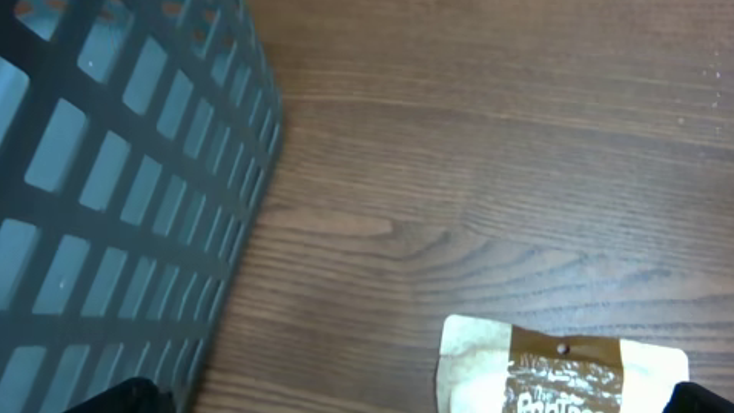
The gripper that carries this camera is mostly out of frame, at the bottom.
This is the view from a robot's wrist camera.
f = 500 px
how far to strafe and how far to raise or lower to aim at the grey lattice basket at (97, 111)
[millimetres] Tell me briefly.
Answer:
The offset is 101 mm left and 36 mm up.
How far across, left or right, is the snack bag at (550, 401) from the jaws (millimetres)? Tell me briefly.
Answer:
It comes to 94 mm right.
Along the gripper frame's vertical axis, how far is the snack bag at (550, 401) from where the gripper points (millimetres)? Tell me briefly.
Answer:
It's 163 mm down.
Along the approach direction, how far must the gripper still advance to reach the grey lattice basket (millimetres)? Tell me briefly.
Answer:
That'd be 94 mm.
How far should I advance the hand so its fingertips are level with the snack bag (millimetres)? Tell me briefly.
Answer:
166 mm from the fingertips.
